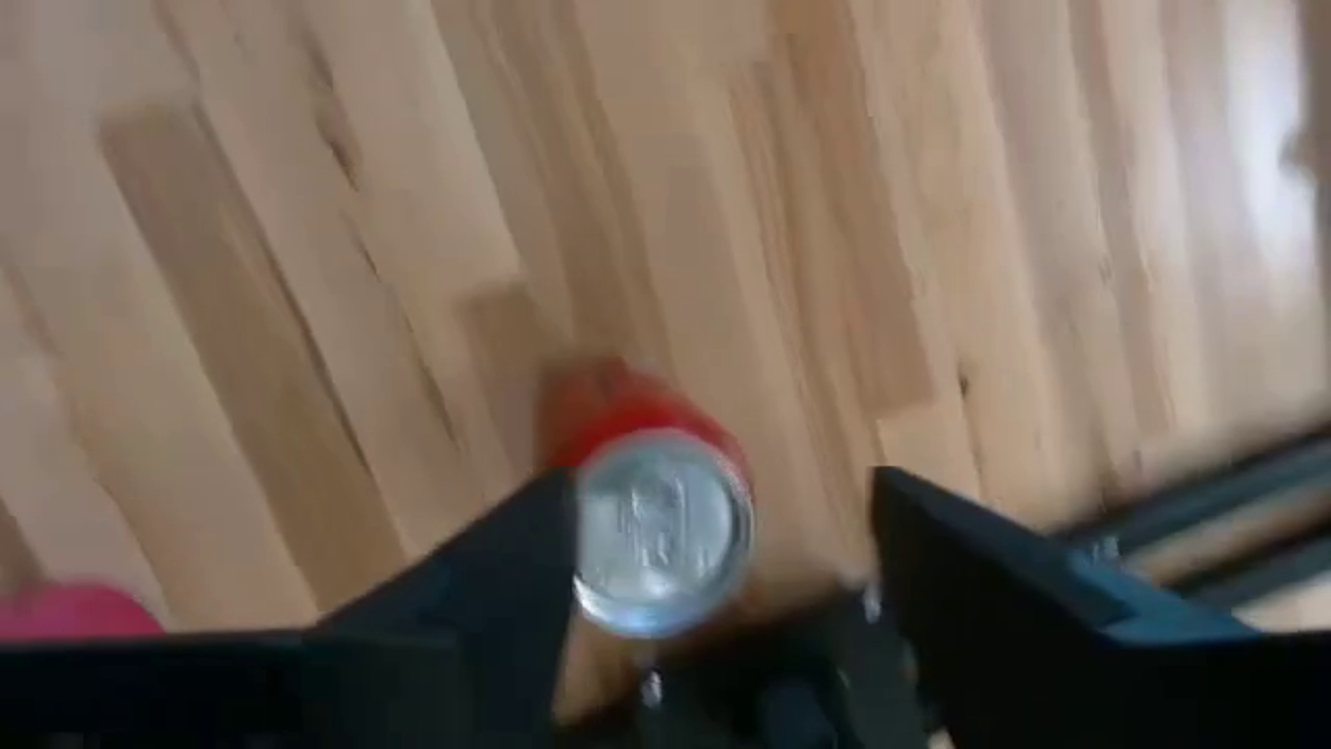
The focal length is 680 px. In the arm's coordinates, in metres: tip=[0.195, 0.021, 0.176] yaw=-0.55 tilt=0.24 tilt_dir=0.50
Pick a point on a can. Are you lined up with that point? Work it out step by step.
Can: pixel (654, 458)
Spot straight below the gripper: (651, 354)
Gap right in the picture ≈ -0.009 m
Gap up in the picture ≈ -0.012 m
Picture right, in the arm's axes = (cos(yaw), sin(yaw)) = (cos(-0.55), sin(-0.55)) = (0.853, -0.523)
Picture up, in the arm's axes = (-sin(yaw), cos(yaw)) = (0.523, 0.853)
Move = gap right * picture right + gap up * picture up = -0.009 * (0.853, -0.523) + (-0.012) * (0.523, 0.853) = (-0.014, -0.006) m
New position = tip + move = (0.195, 0.021) + (-0.014, -0.006) = (0.181, 0.015) m
Length of the move = sqrt((-0.014)^2 + (-0.006)^2) = 0.015 m
Lined up (within 0.02 m)? 0.015 < 0.02, so yes
